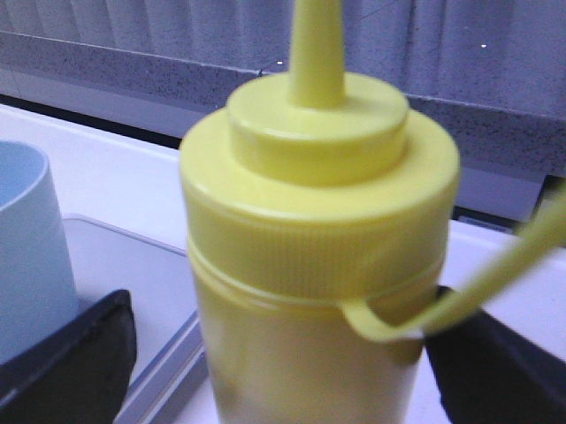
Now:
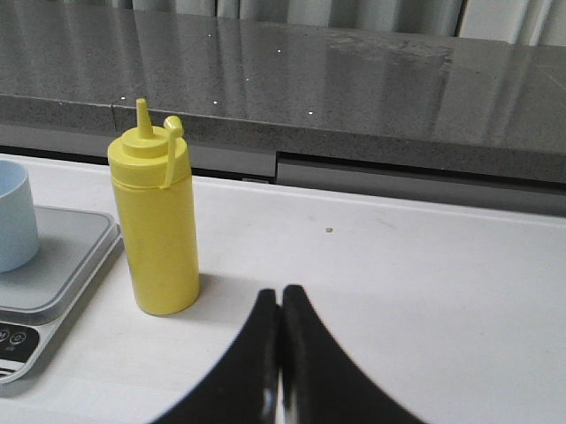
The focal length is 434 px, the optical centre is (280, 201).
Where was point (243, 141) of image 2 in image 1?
[485, 150]
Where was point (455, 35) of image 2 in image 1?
out of view
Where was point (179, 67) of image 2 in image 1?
[369, 28]
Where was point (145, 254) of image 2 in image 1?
out of view
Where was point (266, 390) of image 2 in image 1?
on the gripper
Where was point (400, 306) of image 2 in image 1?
out of view
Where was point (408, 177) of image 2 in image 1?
out of view
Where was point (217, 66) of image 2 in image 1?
[429, 28]
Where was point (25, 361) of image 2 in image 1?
out of view
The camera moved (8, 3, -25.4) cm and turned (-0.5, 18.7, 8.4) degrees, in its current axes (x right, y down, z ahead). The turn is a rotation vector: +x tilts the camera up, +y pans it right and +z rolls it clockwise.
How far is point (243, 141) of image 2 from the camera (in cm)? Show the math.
In image 1: (485, 150)
Lens distortion: small
With the camera's turn undone = (485, 150) rotated by (0.5, -18.7, -8.4) degrees = (322, 134)
Parallax in x = 322 − 243 = 79 px
Pixels from centre = 322 − 280 = 42 px
Depth = (focal length × move right − pixels from centre × move ahead) ÷ parallax = (434 × 8 − 42 × (-25.4)) ÷ 79 = (3472 − (-1066.8)) ÷ 79 = 4538.8 ÷ 79 = 57.5 cm
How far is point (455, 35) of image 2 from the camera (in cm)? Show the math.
In image 1: out of view, so can't triangulate
Depth by eye ≈ 105.6 cm
